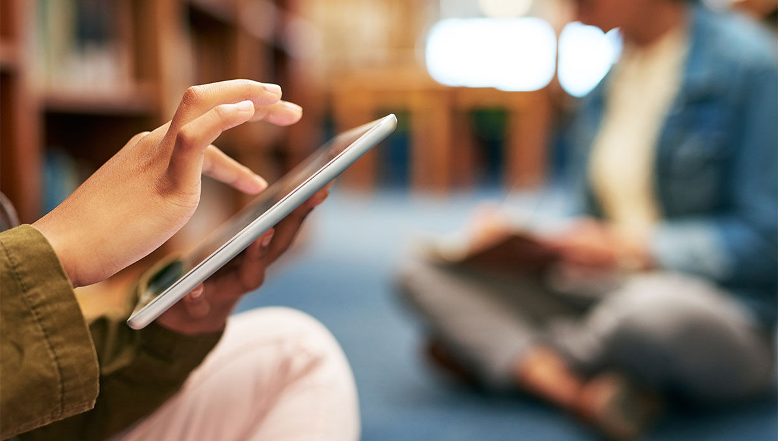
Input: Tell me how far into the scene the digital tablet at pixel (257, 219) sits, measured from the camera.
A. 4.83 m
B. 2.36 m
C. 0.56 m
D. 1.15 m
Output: C
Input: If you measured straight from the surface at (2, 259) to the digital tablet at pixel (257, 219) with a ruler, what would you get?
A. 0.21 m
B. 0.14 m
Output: B
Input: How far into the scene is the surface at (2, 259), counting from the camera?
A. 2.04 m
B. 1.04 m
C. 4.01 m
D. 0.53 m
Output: D
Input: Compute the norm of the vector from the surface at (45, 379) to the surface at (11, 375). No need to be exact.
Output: 0.02 m
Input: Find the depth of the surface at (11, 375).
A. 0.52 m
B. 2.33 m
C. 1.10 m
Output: A
